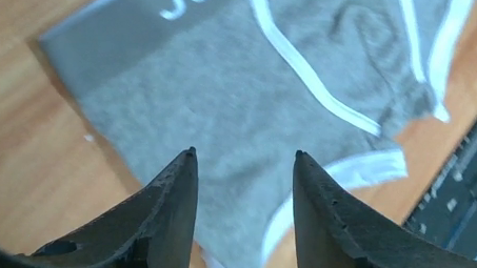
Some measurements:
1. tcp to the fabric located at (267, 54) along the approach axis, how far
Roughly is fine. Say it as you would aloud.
four inches
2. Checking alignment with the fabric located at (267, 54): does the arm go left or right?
right
